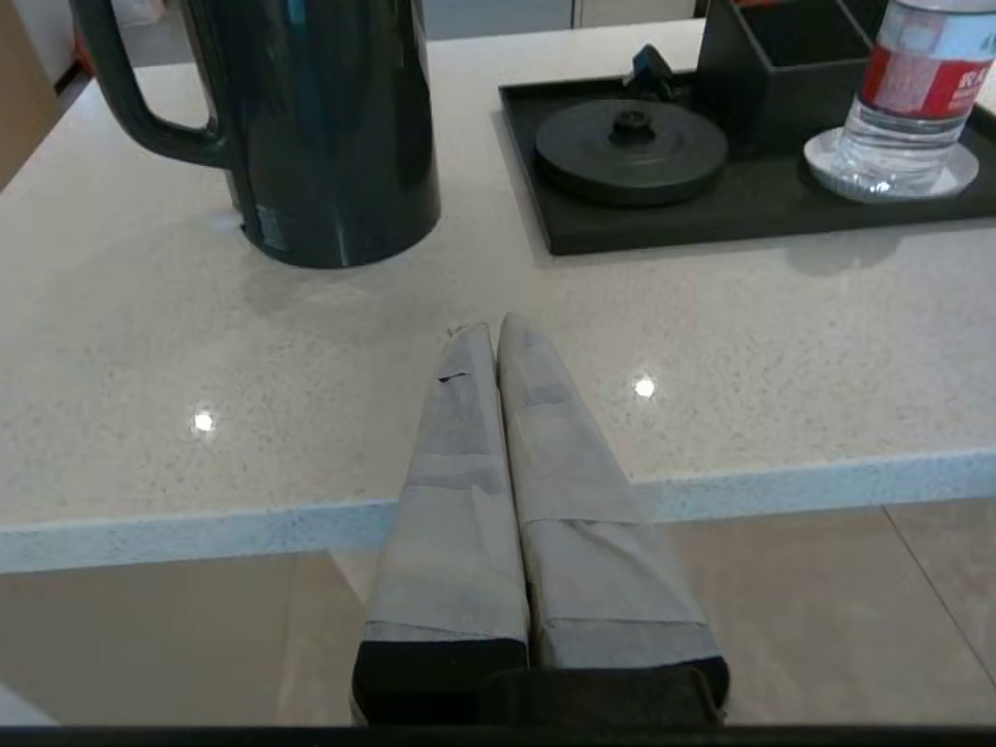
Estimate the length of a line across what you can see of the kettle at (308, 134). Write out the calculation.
Physical size ≈ 18.1 cm
Edges: (128, 134), (433, 134)
Apparent size = 433 − 128 = 305 px
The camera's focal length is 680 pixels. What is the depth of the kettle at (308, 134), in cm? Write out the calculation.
Depth = focal length × physical size / apparent size = 680 × 18.1 / 305 = 40.4 cm
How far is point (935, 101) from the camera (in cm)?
39.7
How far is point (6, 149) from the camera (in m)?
2.46
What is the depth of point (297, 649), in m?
1.18
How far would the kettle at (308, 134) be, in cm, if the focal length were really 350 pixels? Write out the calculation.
Depth = focal length × physical size / apparent size = 350 × 18.1 / 305 = 20.8 cm
